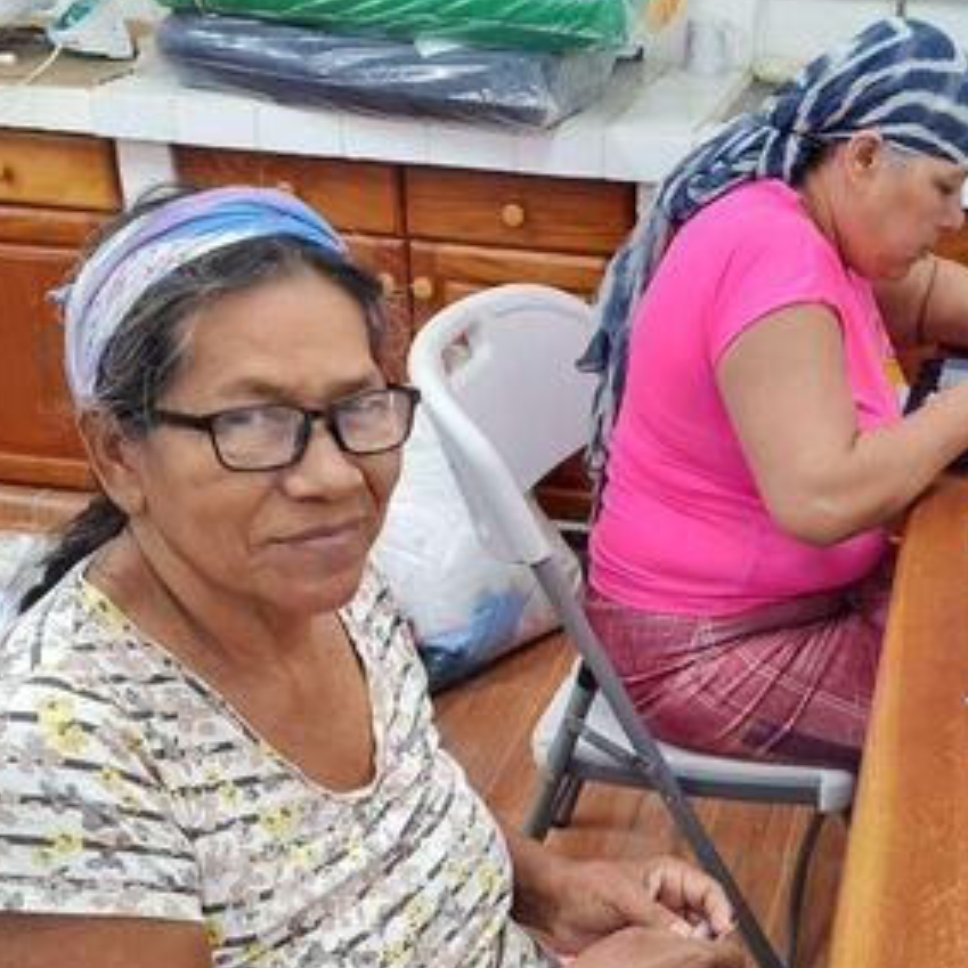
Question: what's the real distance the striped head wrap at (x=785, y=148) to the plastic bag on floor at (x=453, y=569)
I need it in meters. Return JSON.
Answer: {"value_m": 1.02}

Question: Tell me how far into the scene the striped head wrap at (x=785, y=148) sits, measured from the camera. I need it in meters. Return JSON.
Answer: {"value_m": 2.25}

